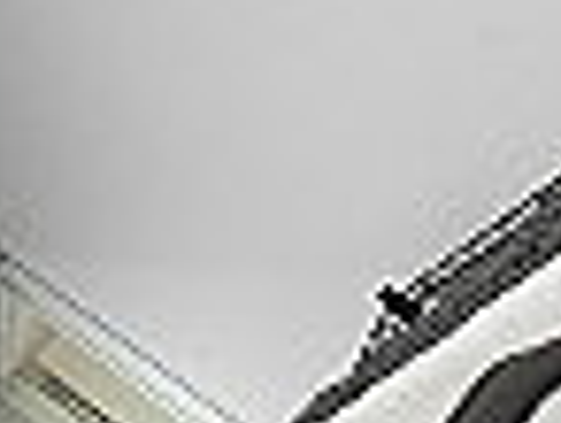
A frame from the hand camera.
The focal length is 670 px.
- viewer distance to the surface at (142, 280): 136.8 cm
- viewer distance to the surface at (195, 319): 136.4 cm
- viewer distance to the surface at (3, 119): 122.2 cm
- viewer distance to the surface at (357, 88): 76.6 cm
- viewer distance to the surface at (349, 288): 102.2 cm
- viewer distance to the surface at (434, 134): 75.0 cm
